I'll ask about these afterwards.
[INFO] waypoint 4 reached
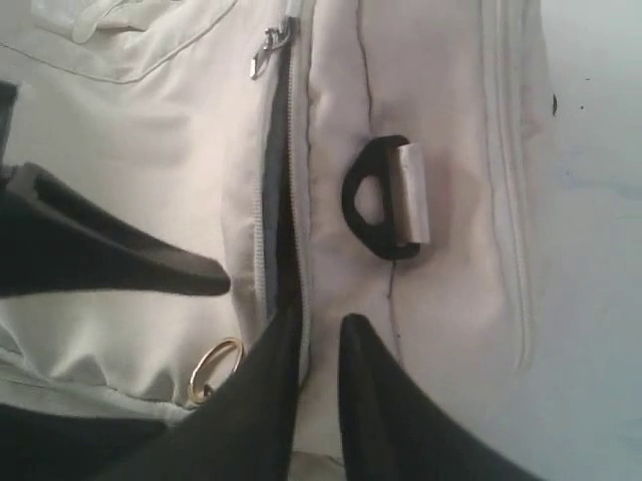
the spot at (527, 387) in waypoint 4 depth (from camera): 12.1 inches
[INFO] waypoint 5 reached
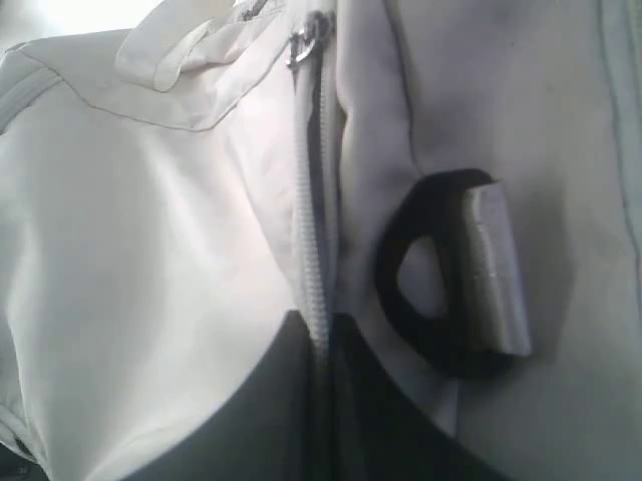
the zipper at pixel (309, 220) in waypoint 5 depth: 4.7 inches
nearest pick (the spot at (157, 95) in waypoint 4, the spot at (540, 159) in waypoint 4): The spot at (540, 159) in waypoint 4
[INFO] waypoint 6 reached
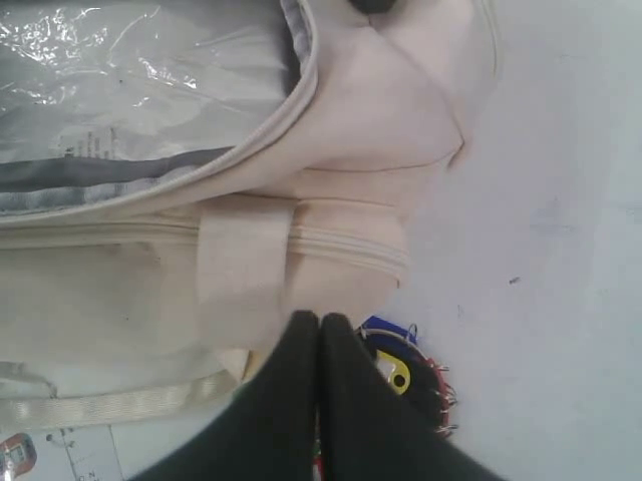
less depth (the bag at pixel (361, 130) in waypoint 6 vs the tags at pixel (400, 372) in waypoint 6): The bag
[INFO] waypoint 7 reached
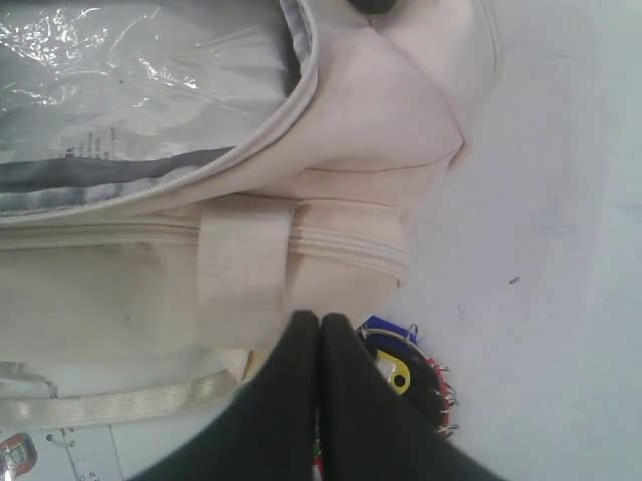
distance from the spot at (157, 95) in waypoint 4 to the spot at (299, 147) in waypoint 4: 7.0 inches
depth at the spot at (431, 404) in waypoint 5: 4.9 inches
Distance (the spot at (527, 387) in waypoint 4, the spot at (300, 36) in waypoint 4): 9.7 inches
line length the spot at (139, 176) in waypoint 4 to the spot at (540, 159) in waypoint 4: 9.2 inches
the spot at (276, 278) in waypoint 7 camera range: 8.4 inches
